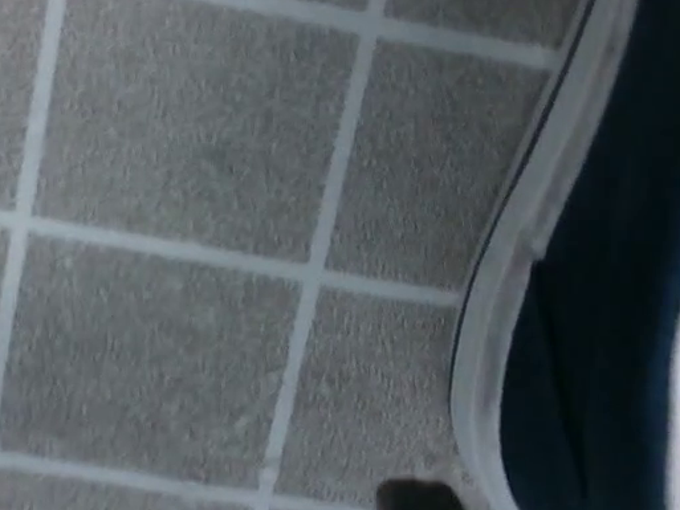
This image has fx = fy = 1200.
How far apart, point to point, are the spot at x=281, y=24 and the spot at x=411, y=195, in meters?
0.04 m
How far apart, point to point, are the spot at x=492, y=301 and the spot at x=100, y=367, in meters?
0.07 m
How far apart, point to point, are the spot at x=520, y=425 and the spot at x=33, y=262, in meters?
0.08 m
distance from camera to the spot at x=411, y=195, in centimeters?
21 cm
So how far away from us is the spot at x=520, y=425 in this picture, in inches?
7 in
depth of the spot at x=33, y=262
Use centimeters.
20 cm
